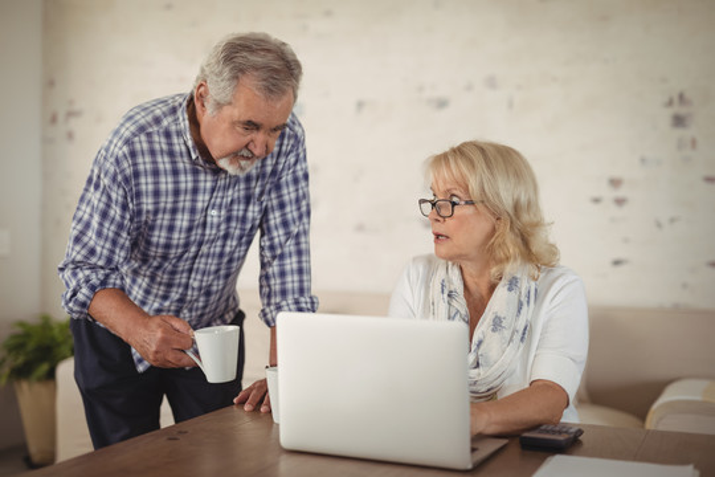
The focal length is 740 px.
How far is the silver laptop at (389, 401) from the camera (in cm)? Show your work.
Edge pixels: (277, 426), (503, 441)
Physical span ≈ 33.3 cm
Span in pixels = sqrt((503 - 277)^2 + (441 - 426)^2) = 226 px
Depth = focal length * physical span / span in pixels = 740 * 33.3 / 226 = 109.0 cm
